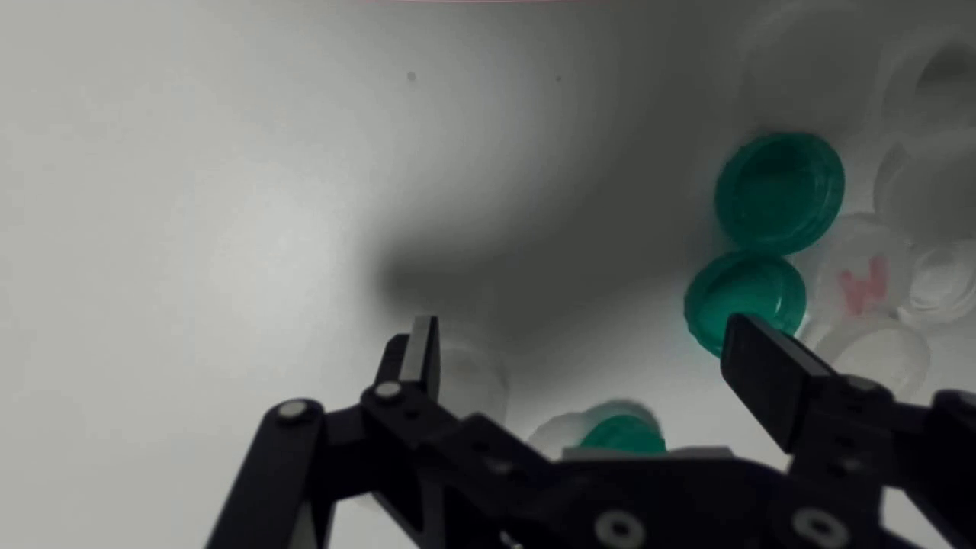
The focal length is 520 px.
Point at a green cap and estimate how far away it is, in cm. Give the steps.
Pixel: (781, 180)
Edge pixels: (715, 194), (842, 194)
Apparent span = 842 − 715 = 127 px
True span ≈ 4.2 cm
Distance from the camera = focal length × true span / apparent span = 520 × 4.2 / 127 = 17.2 cm
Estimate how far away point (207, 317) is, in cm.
17.2
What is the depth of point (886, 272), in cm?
18.5
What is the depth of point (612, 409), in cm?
19.8
